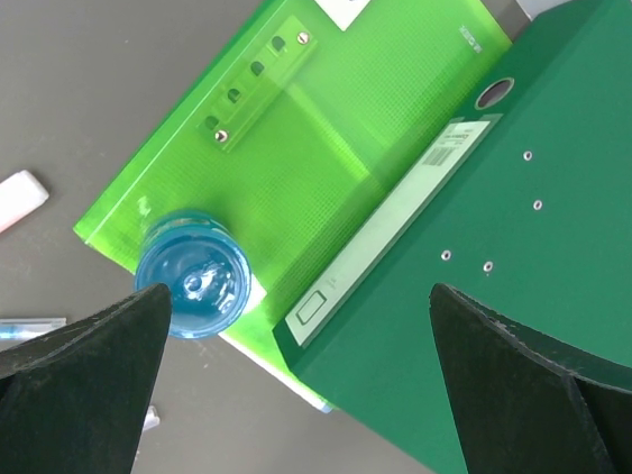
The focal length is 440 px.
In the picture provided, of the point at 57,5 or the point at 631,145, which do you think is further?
the point at 631,145

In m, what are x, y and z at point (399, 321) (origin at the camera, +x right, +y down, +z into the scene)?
(0.052, 0.053, 0.275)

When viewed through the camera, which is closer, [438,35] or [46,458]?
[46,458]

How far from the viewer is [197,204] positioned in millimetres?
304

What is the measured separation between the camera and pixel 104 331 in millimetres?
100

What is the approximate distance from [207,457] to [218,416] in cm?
3.7

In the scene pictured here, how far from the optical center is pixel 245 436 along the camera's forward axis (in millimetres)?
352

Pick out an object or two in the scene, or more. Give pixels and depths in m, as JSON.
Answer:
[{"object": "pen", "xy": [7, 329], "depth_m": 0.286}, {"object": "light-green flat board", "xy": [321, 120], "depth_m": 0.317}, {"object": "dark green binder", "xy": [523, 245], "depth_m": 0.293}]

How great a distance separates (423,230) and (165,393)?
22.4cm

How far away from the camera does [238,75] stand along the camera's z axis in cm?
29.4

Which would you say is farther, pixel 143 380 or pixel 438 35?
pixel 438 35

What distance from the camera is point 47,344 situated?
0.295ft

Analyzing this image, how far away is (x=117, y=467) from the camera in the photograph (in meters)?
0.108

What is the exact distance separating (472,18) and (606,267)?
21.0 cm

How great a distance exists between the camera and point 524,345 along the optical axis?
3.68 inches

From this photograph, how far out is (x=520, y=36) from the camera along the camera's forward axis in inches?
13.24

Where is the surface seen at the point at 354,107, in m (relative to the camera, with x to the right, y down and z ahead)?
(0.028, -0.095, 0.322)

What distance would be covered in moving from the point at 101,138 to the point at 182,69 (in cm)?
7.1
